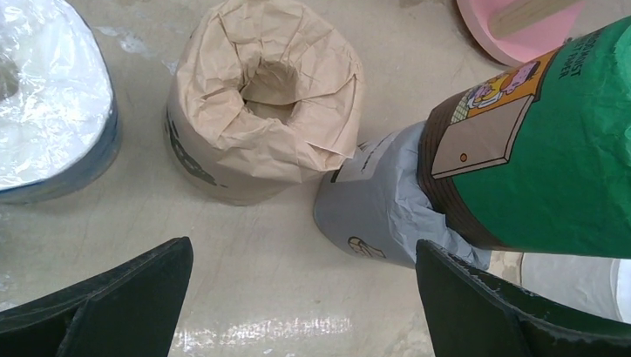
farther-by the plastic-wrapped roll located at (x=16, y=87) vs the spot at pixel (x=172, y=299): 43 mm
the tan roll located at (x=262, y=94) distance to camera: 238 mm
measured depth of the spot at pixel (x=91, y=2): 278 mm
